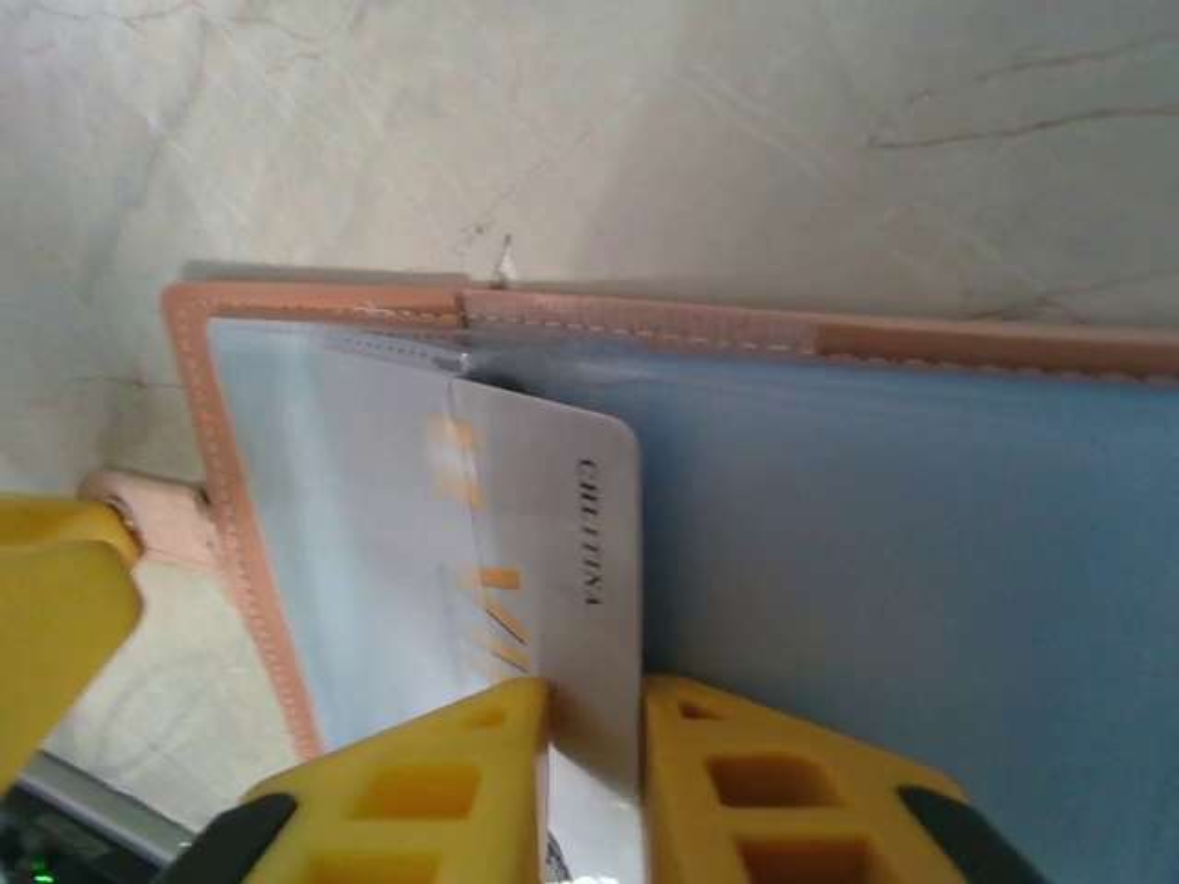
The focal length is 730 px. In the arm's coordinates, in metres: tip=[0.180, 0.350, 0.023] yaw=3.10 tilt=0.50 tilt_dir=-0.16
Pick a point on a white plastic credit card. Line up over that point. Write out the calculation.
White plastic credit card: at (555, 535)
Going straight down, the gripper lands at: (592, 717)
Gap right in the picture ≈ -0.004 m
Gap up in the picture ≈ 0.026 m
Picture right, in the arm's axes = (cos(yaw), sin(yaw)) = (cos(3.10), sin(3.10)) = (-0.999, 0.042)
Picture up, in the arm's axes = (-sin(yaw), cos(yaw)) = (-0.042, -0.999)
Move = gap right × picture right + gap up × picture up = -0.004 × (-0.999, 0.042) + 0.026 × (-0.042, -0.999) = (0.003, -0.026) m
New position = tip + move = (0.180, 0.350) + (0.003, -0.026) = (0.183, 0.324) m
Length of the move = √(0.003² + (-0.026)²) = 0.026 m
Lined up already (within 0.02 m)? 0.026 ≥ 0.02, so no
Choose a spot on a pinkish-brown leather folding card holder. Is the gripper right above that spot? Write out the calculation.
Pinkish-brown leather folding card holder: at (645, 330)
Going straight down, the gripper lands at: (592, 717)
Gap right in the picture ≈ 0.002 m
Gap up in the picture ≈ 0.048 m
Picture right, in the arm's axes = (cos(yaw), sin(yaw)) = (cos(3.10), sin(3.10)) = (-0.999, 0.042)
Picture up, in the arm's axes = (-sin(yaw), cos(yaw)) = (-0.042, -0.999)
Move = gap right × picture right + gap up × picture up = 0.002 × (-0.999, 0.042) + 0.048 × (-0.042, -0.999) = (-0.004, -0.048) m
New position = tip + move = (0.180, 0.350) + (-0.004, -0.048) = (0.176, 0.302) m
Length of the move = √((-0.004)² + (-0.048)²) = 0.048 m
Lined up (within 0.02 m)? 0.048 ≥ 0.02, so no
